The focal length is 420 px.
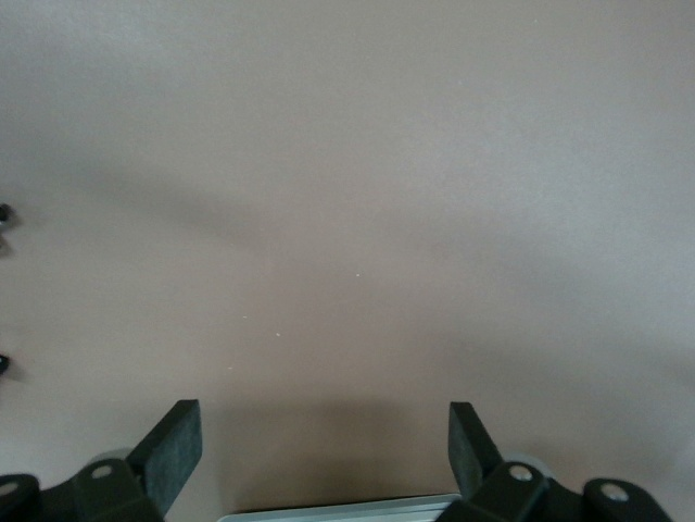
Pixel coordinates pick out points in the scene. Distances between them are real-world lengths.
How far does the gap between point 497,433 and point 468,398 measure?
6.2cm

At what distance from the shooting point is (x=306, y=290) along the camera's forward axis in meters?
0.394

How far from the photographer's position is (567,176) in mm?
382

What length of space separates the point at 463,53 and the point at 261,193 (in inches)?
8.00

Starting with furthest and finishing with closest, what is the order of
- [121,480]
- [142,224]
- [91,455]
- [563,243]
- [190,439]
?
[91,455], [563,243], [142,224], [190,439], [121,480]

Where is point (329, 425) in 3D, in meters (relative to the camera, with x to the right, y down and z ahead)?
(-0.023, 0.169, 0.443)

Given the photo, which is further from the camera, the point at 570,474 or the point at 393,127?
the point at 570,474

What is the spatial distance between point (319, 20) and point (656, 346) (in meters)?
0.466

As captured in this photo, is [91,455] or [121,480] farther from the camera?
[91,455]

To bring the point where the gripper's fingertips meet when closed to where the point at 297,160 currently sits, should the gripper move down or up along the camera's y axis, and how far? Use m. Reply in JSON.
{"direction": "up", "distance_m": 0.151}

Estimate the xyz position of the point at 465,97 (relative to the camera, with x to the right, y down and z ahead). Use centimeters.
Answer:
(9.6, -14.2, 35.3)

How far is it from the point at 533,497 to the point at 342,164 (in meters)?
0.304

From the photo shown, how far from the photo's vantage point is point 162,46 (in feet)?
1.054

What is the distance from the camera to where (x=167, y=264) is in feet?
1.229

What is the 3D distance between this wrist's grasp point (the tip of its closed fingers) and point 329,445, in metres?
0.315

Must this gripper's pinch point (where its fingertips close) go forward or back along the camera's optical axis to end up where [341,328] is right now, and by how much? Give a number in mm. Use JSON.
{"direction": "forward", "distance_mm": 245}

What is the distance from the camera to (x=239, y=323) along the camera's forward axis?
398 mm

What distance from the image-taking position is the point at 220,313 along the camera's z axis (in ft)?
1.291

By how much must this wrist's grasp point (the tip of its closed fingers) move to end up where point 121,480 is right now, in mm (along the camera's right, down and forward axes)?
(-45, -10, -63)

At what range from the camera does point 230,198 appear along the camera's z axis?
362 mm

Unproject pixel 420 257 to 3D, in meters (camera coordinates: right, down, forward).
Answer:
(0.065, -0.008, 0.394)

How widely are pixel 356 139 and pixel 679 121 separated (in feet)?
0.957

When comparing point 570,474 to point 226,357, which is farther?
point 570,474

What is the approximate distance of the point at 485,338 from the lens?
1.401ft

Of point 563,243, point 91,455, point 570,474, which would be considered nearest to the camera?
point 563,243

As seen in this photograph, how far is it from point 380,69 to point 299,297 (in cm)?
21.0

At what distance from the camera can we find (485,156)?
1.214ft
